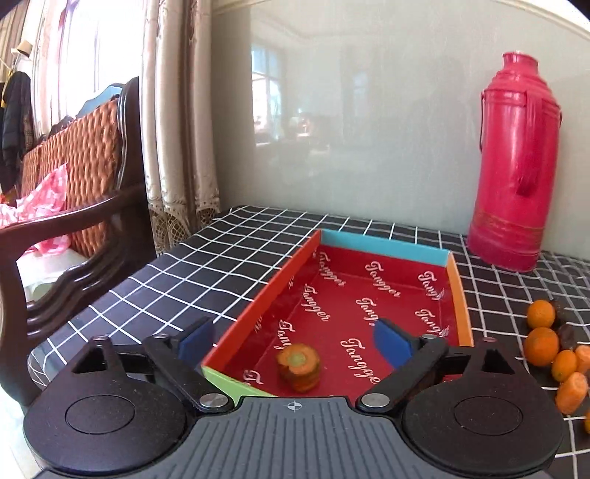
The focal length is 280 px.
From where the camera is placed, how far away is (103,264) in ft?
1.91

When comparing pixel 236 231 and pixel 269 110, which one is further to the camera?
pixel 269 110

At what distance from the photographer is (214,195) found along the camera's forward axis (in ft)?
2.02

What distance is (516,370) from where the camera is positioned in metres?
0.06

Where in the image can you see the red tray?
(265, 298)

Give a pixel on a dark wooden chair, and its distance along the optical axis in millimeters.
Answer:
(73, 221), 443 millimeters

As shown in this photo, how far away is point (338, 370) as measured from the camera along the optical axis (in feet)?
0.68

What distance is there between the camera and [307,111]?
1.692 ft

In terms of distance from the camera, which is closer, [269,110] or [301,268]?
[301,268]

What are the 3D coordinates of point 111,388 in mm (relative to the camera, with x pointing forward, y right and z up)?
(56, -49, -36)

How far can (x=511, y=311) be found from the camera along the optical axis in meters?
0.25

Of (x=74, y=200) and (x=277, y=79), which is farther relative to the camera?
(x=74, y=200)

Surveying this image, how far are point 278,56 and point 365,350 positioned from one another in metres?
0.58

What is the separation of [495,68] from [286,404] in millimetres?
603

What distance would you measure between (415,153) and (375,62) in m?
0.20

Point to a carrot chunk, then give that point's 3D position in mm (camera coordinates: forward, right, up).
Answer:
(298, 366), at (186, 3, -80)

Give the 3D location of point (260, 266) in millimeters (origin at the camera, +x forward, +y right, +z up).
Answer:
(369, -45, -17)

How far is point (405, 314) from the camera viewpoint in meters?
0.27

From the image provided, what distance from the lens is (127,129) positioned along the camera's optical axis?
0.56 metres

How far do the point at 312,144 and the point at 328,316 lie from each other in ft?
1.30
